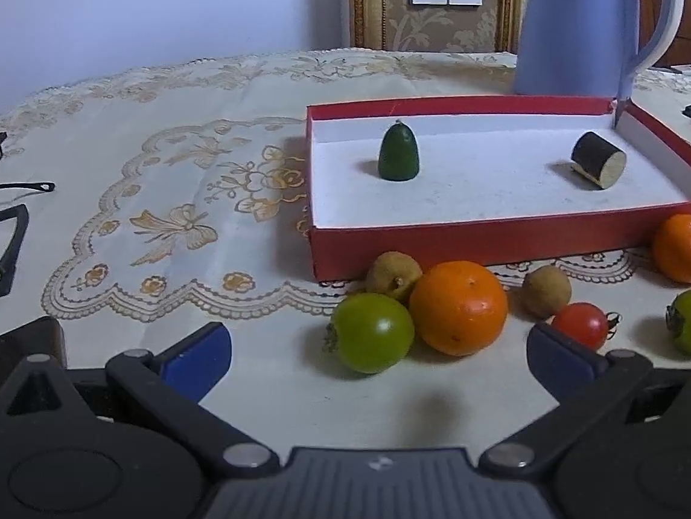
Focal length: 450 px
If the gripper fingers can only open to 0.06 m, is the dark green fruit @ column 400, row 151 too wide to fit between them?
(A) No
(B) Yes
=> A
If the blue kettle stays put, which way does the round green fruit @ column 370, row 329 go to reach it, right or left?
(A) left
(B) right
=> B
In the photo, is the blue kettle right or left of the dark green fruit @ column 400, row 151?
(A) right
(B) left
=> A
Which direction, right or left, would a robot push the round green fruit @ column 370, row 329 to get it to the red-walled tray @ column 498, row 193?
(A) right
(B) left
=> A
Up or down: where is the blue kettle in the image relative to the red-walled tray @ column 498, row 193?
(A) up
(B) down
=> A
